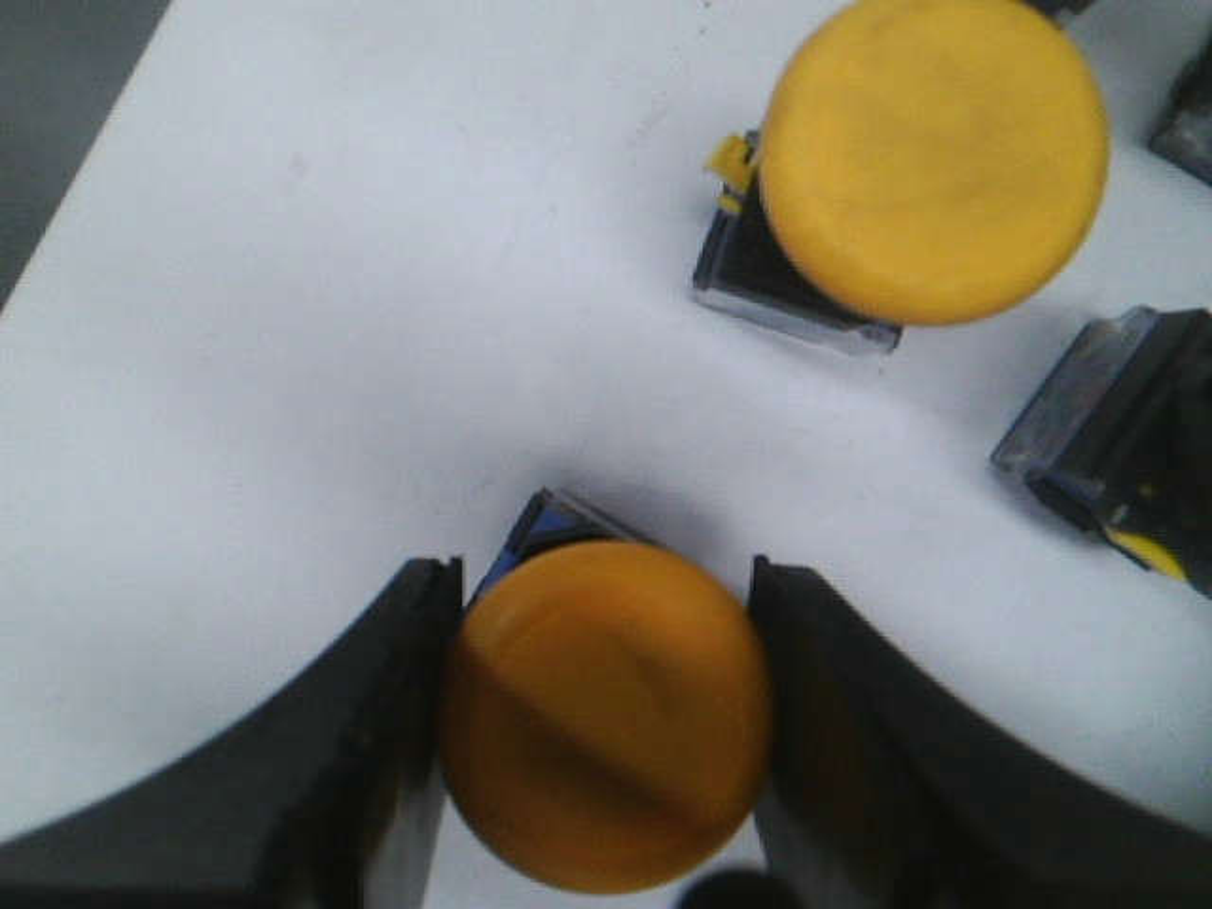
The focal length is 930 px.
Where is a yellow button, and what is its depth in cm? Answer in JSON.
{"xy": [932, 156], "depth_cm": 10.1}
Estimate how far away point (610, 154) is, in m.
0.176
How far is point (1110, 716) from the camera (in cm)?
17.7
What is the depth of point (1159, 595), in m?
0.177
